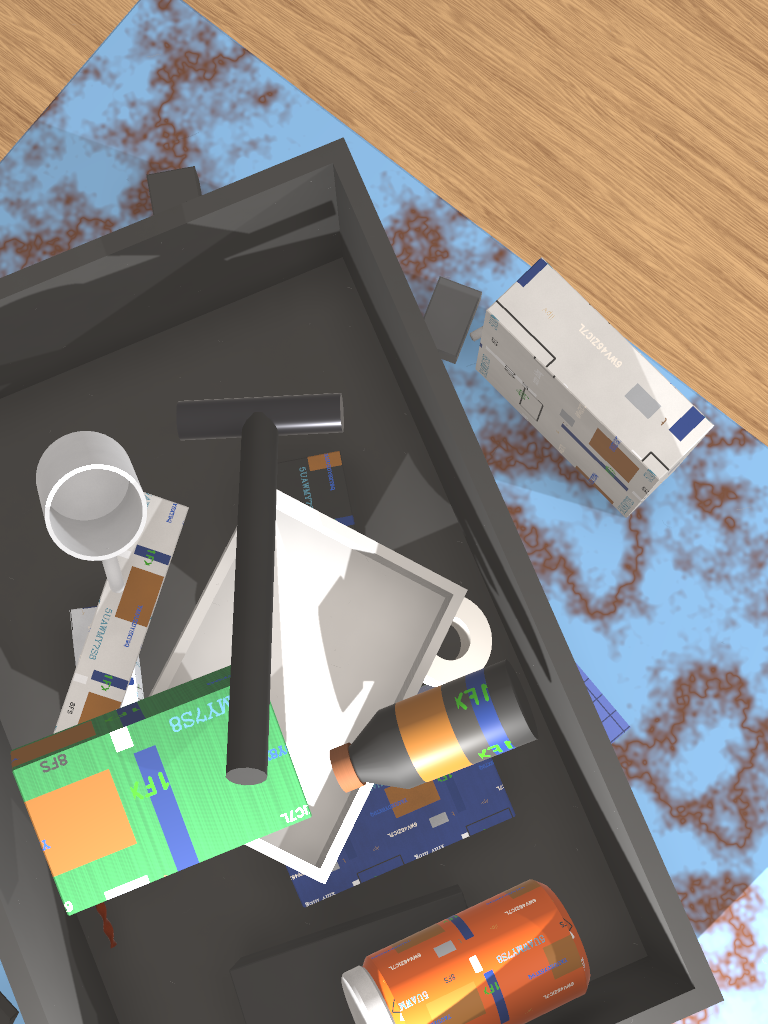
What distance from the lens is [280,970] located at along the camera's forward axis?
1244 mm

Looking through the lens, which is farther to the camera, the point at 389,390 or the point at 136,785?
the point at 389,390

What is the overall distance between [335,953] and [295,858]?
85 millimetres

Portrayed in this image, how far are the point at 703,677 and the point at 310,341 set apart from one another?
1.285 feet

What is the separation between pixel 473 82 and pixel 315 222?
3.216ft

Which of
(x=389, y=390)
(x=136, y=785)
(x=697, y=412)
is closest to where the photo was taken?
(x=136, y=785)

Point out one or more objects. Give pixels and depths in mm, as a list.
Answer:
- mug [91,499]: 1254 mm
- box [149,792]: 1132 mm

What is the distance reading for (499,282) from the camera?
4.654 feet

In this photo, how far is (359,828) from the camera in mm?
1292

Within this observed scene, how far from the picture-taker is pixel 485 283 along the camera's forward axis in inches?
55.85

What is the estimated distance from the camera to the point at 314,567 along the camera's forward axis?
4.135 feet

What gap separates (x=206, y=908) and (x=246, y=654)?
306 millimetres

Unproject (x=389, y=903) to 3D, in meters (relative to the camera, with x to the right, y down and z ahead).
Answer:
(0.004, 0.287, 1.347)

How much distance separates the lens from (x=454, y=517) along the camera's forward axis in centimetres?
138.9

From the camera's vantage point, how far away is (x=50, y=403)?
55.28 inches

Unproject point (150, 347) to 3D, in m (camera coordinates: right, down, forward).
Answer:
(-0.179, -0.126, 1.410)

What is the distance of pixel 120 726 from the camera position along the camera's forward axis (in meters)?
1.132
